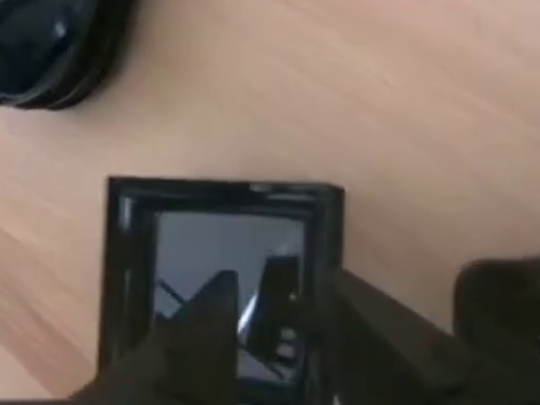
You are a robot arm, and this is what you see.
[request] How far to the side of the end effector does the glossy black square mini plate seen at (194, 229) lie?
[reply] Left by 2.2 centimeters
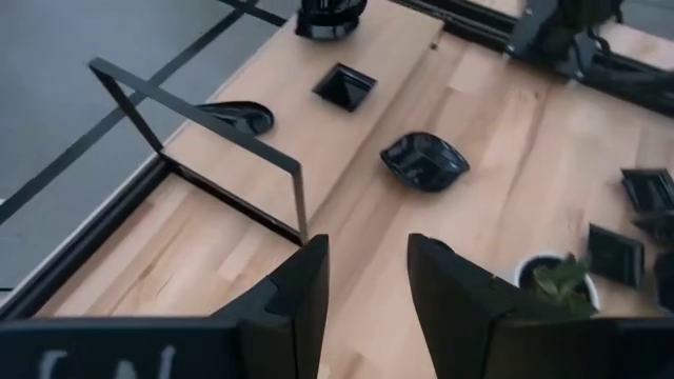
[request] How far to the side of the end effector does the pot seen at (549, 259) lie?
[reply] Right by 18.8 centimeters
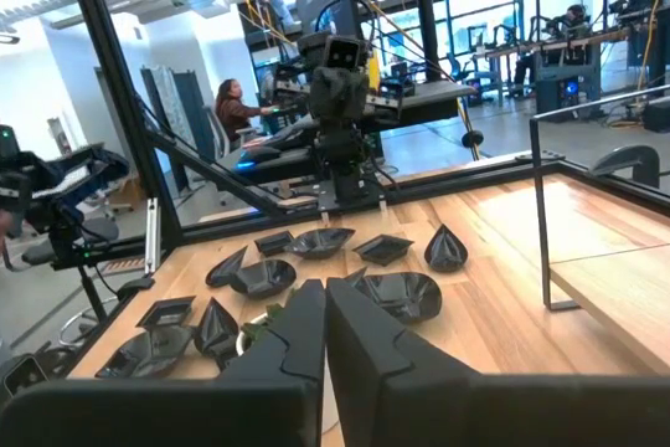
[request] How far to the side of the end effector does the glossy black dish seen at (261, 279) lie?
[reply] Left by 4.8 centimeters
